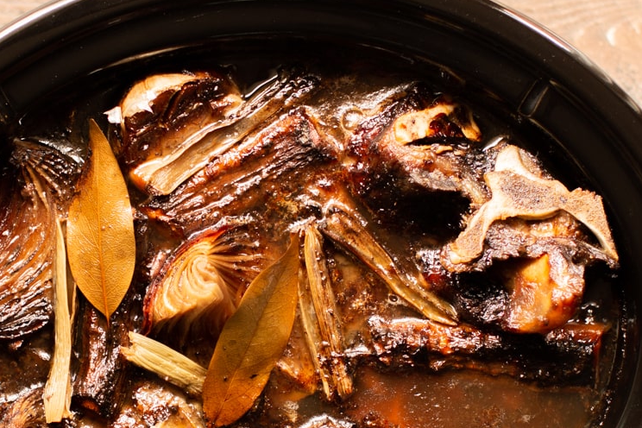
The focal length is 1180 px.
Could you tell me how long the bay leaf at 102,229 is in the real world, in centimeters?
Answer: 7.6
Before I do anything, I need to know how wide the bay leaf at 102,229 is. Give it in centimeters.
Answer: 2.6
Where along the depth axis is the bay leaf at 102,229, counting from the camera, in centimeters?
Answer: 45.0
